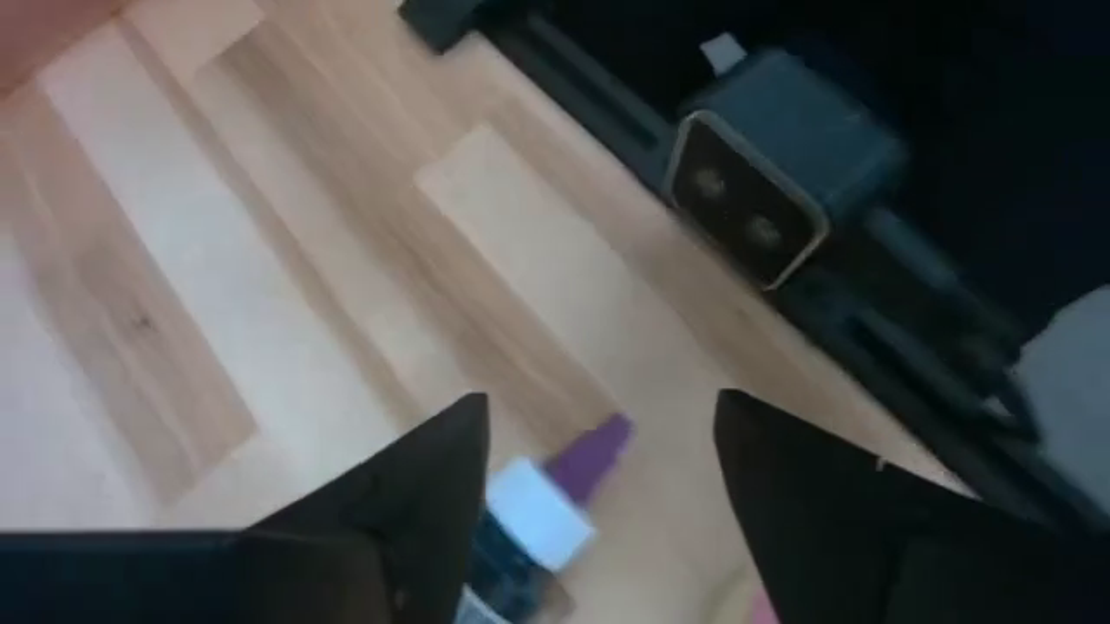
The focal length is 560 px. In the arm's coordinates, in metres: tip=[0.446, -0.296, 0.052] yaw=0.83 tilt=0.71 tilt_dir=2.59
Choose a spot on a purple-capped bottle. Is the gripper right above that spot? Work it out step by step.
Purple-capped bottle: pixel (541, 508)
Where the gripper would land: (625, 448)
Gap right in the picture ≈ -0.018 m
Gap up in the picture ≈ -0.017 m
Picture right, in the arm's axes = (cos(yaw), sin(yaw)) = (cos(0.83), sin(0.83)) = (0.675, 0.738)
Picture up, in the arm's axes = (-sin(yaw), cos(yaw)) = (-0.738, 0.675)
Move = gap right · picture right + gap up · picture up = -0.018 · (0.675, 0.738) + (-0.017) · (-0.738, 0.675) = (0.000, -0.025) m
Goal = tip + move = (0.446, -0.296) + (0.000, -0.025) = (0.446, -0.321) m
Distance to move = √(0.000² + (-0.025)²) = 0.025 m
Lined up (within 0.02 m)? 0.025 ≥ 0.02, so no
